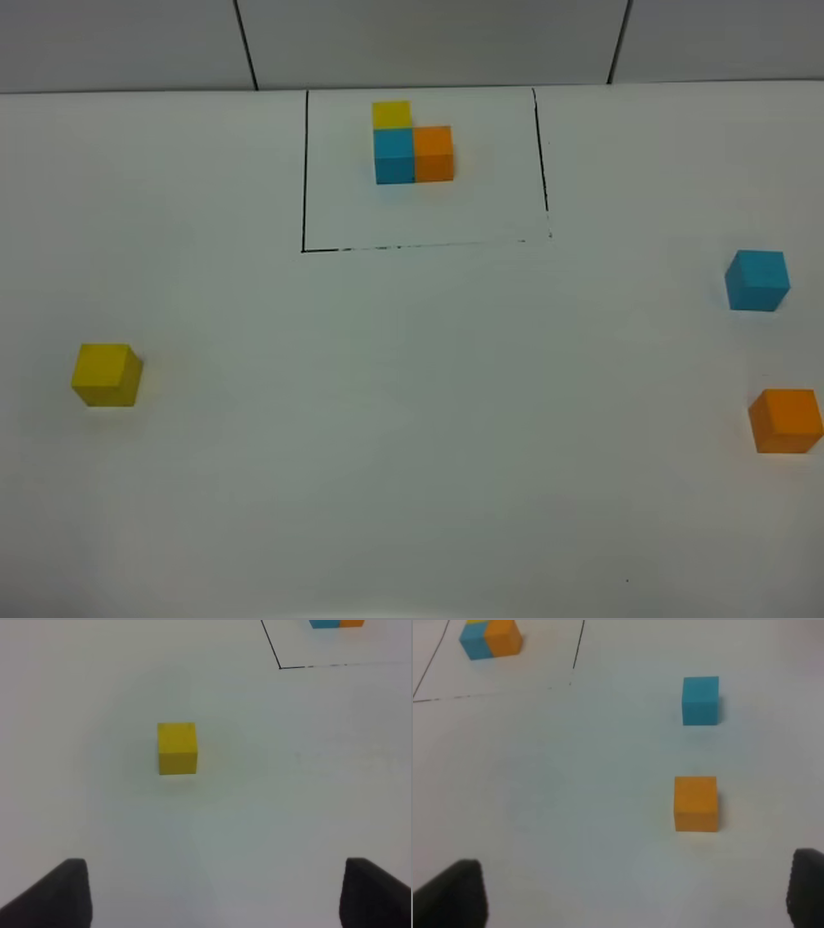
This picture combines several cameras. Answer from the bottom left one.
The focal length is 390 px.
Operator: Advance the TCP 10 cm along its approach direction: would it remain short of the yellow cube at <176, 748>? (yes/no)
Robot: Yes.
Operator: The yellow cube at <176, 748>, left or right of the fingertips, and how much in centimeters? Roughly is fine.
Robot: 3 cm left.
